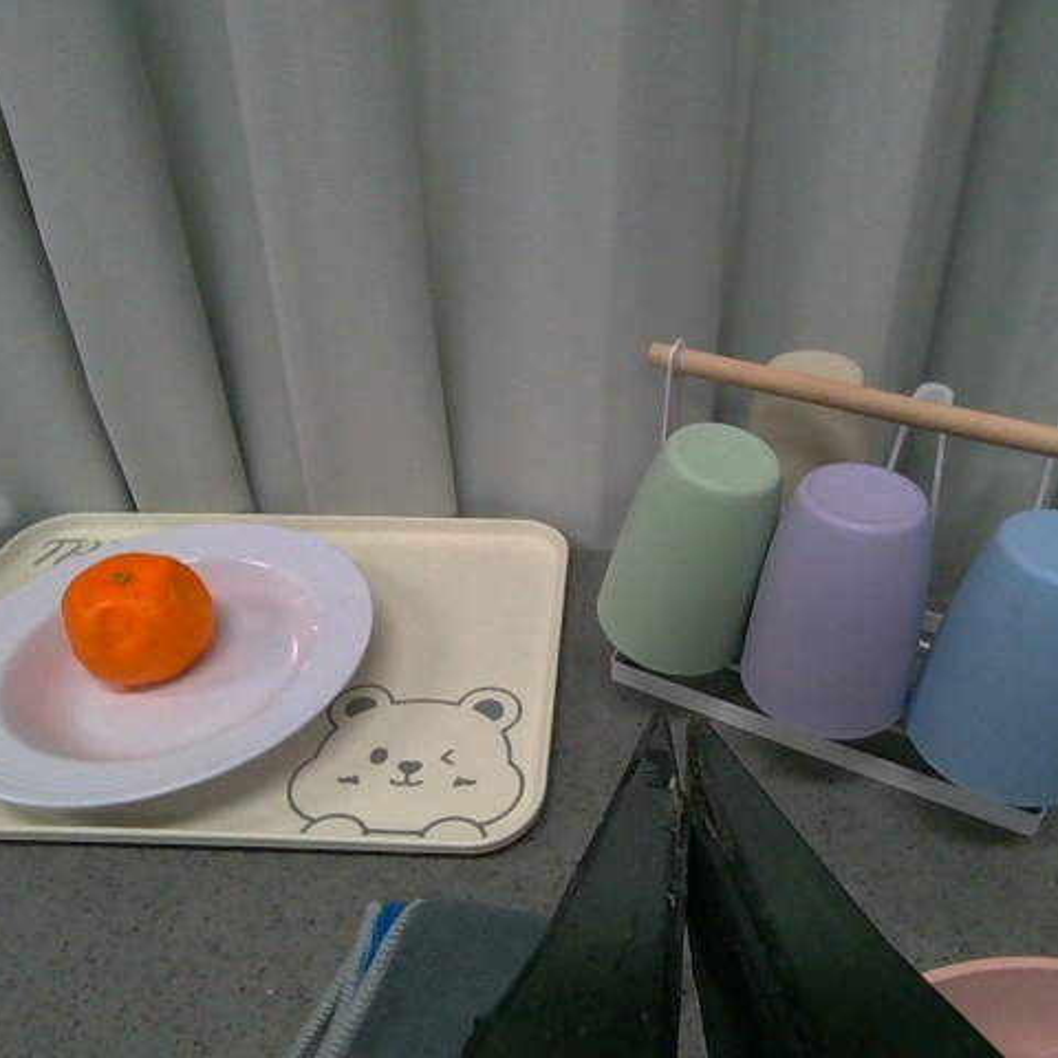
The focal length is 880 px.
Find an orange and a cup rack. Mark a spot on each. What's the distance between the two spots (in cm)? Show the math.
Orange: at (137, 611), depth ~ 46.3 cm
Cup rack: at (882, 759), depth ~ 44.0 cm
Offset across the image ~ 39.4 cm
Depth offset = 46.3 - 44.0 = 2.3 cm
Straight-line distance = sqrt(offset across the image**2 + depth offset**2) = sqrt(39.4**2 + 2.3**2) = 39.5 cm
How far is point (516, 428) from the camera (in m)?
0.584
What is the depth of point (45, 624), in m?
0.500
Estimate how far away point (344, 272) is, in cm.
50.6
